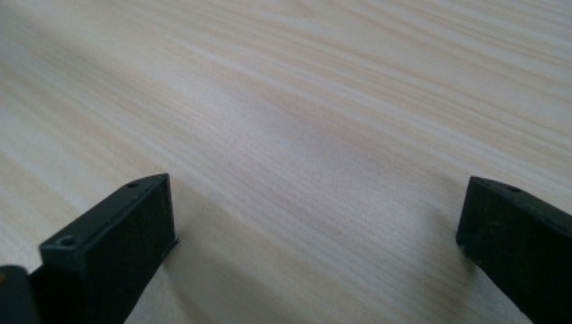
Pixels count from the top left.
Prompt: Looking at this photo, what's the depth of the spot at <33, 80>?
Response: approximately 130 mm

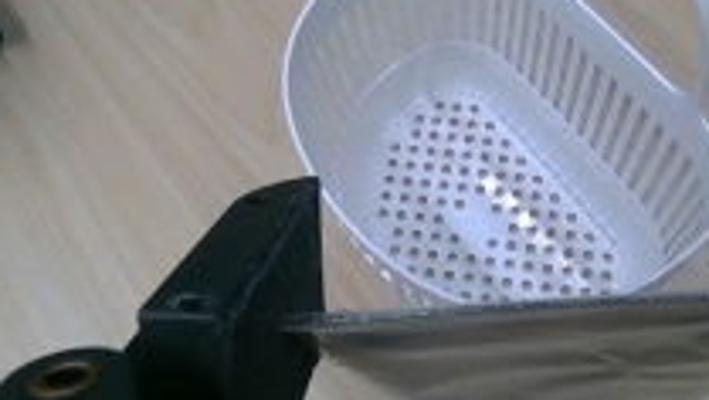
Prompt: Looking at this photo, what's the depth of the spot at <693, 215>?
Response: approximately 242 mm

